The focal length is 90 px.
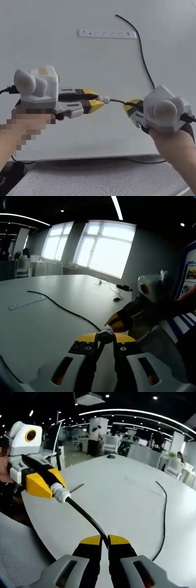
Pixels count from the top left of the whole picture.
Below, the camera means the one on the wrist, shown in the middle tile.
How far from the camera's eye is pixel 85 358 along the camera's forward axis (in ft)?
0.200

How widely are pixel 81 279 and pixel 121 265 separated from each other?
4.572 ft

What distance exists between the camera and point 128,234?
2.045 meters

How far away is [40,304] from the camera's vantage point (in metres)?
0.449

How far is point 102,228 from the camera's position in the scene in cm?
232.3

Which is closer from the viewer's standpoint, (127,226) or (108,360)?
(108,360)

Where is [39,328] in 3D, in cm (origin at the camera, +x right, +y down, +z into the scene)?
(-25.7, 14.8, 28.8)

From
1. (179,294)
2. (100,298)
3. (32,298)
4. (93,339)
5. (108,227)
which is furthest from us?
(108,227)

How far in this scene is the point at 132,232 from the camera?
77.27 inches

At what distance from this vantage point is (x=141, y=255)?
195.7 centimetres

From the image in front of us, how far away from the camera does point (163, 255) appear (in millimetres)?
1669

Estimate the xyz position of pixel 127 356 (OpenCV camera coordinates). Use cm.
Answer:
(2.5, 5.6, 5.9)

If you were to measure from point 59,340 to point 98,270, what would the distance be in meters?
2.526

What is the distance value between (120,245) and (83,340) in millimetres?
2684

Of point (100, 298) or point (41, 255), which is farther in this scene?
point (41, 255)

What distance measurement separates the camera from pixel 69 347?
0.267 meters

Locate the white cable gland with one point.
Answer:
(108,328)

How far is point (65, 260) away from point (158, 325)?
3.452 m
